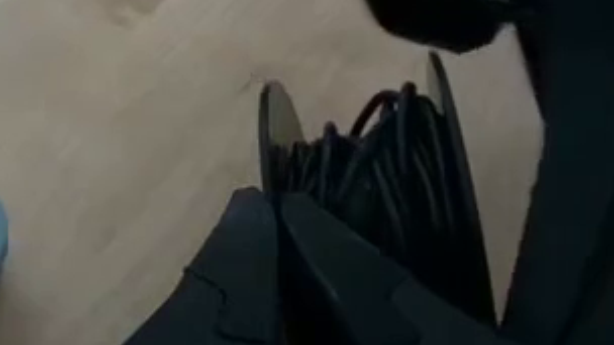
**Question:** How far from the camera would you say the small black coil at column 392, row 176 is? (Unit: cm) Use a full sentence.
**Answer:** From where the picture was taken, the small black coil at column 392, row 176 is about 13.0 cm away.

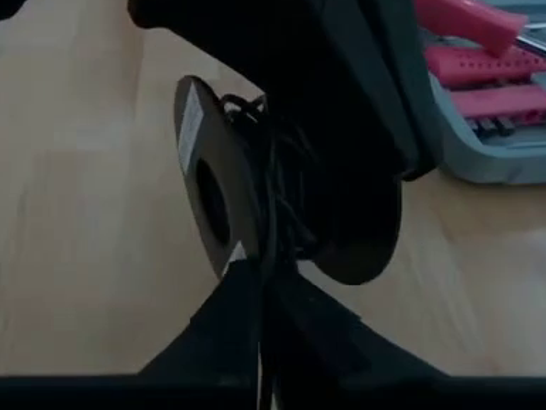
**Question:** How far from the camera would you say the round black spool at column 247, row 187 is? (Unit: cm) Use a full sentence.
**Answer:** From where the picture was taken, the round black spool at column 247, row 187 is about 10.9 cm away.

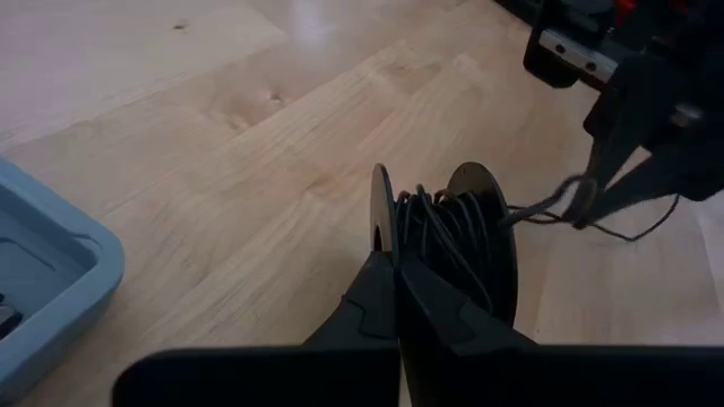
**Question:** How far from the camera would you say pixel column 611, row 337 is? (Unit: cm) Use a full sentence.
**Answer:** From where the picture was taken, pixel column 611, row 337 is about 19.7 cm away.

